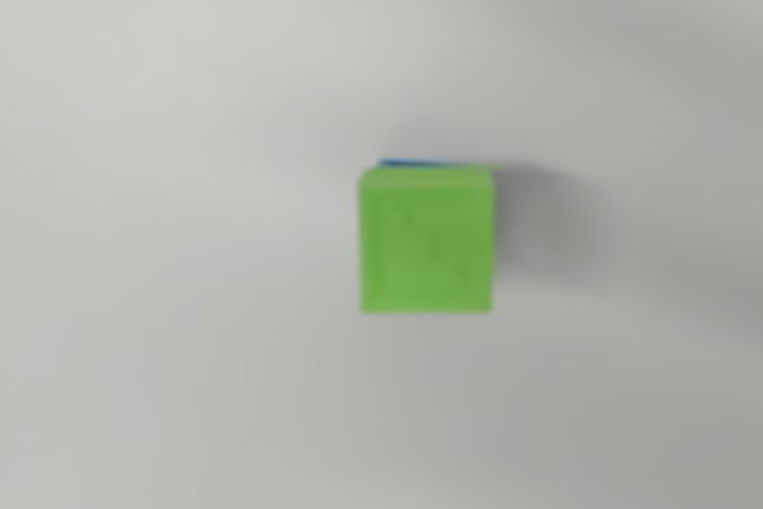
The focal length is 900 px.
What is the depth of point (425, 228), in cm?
35.7
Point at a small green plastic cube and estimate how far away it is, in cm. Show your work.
Pixel: (425, 216)
Opposite edges: (360, 239), (493, 239)
Size in pixels = 493 - 360 = 133 px
Actual size ~ 5.3 cm
Depth = focal length * actual size / size in pixels = 900 * 5.3 / 133 = 35.9 cm
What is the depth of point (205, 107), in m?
0.45
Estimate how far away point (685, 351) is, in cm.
48.1
